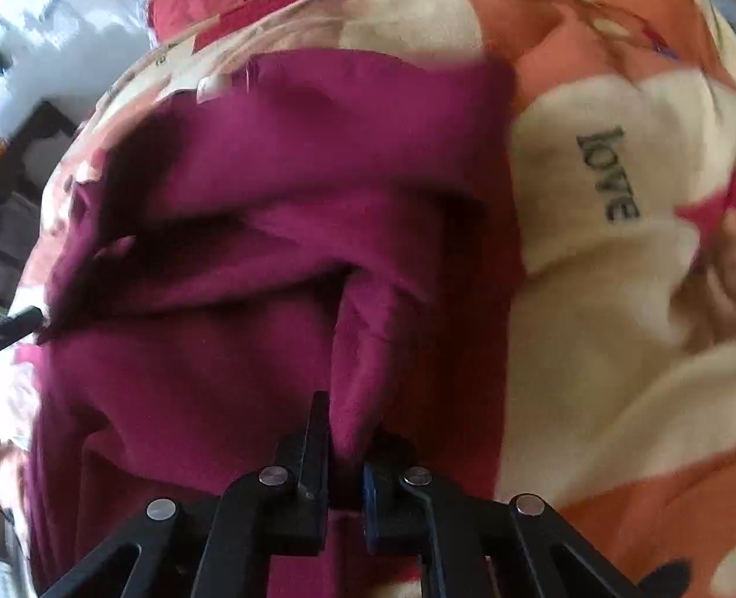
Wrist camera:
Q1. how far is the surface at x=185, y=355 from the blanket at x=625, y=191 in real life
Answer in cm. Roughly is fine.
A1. Approximately 20 centimeters

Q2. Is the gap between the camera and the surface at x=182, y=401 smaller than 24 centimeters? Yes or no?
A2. Yes

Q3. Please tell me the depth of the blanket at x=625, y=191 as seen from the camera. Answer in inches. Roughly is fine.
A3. Approximately 5 inches

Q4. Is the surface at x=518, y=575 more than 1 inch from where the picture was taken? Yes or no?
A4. Yes

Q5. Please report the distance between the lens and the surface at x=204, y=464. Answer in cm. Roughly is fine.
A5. Approximately 11 centimeters

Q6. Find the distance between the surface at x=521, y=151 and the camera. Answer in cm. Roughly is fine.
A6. Approximately 15 centimeters

